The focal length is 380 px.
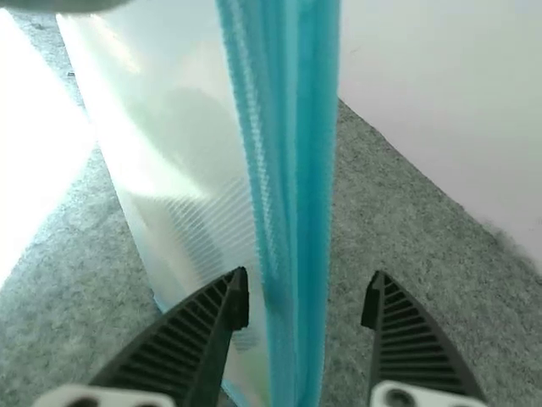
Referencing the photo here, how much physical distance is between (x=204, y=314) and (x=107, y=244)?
0.567 ft

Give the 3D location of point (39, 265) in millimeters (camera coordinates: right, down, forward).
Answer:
(-145, 37, 231)

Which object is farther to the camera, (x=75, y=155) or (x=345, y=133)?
(x=345, y=133)

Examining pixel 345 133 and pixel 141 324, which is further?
pixel 345 133

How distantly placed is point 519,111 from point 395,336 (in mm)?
259

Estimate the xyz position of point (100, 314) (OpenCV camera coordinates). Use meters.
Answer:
(-0.105, 0.064, 0.225)

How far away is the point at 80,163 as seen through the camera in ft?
0.905

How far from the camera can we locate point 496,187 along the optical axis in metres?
0.318

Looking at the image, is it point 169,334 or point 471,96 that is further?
point 471,96

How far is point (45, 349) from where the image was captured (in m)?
0.207

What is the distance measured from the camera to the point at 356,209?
0.316 metres

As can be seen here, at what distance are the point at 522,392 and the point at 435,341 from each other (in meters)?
0.237

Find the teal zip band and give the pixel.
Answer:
[292, 170]

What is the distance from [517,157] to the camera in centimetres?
29.6

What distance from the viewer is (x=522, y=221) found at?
315 mm

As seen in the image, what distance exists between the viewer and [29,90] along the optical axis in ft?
0.980

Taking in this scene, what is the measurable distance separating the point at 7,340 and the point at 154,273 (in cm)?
8.3

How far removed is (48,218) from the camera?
0.248 m
